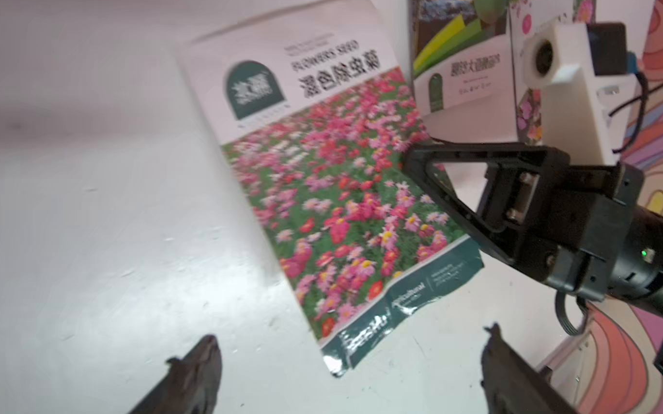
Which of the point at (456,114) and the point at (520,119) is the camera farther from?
The point at (520,119).
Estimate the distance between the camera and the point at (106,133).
13.3cm.
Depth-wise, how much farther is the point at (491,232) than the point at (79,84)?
5.8cm.
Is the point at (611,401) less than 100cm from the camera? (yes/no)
Yes.
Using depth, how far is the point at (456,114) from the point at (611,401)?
77.2cm.
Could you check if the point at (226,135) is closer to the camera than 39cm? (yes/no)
Yes.
